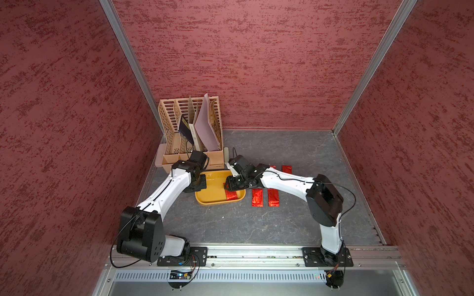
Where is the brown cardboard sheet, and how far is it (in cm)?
(190, 104), 101.9 cm
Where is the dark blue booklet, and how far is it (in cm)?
(183, 129), 99.9 cm
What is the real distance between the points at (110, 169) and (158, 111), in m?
0.368
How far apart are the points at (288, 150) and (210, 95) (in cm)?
58.2
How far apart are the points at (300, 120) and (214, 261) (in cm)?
95.2
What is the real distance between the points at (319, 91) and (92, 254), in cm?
129.9
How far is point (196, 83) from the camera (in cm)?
99.9
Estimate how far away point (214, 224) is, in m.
0.846
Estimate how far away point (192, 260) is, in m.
0.741
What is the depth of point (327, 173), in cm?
102.9
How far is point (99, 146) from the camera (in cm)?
69.9
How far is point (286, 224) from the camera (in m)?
0.848
